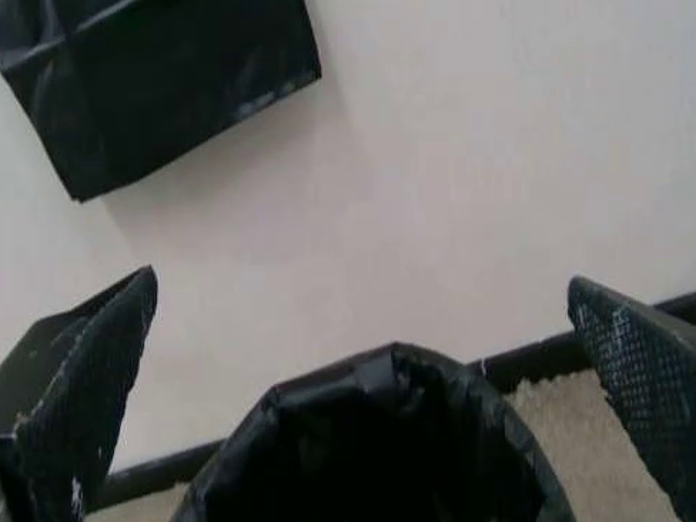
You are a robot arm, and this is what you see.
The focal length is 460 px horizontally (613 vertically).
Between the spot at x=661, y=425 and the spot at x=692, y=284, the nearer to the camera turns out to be the spot at x=661, y=425.
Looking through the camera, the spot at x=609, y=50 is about 486 mm away.
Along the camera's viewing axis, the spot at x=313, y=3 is 459 mm out.
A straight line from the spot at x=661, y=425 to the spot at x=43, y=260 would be 676 mm long.
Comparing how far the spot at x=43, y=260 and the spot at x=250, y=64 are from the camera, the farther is the spot at x=43, y=260.
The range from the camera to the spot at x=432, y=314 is 628 mm.
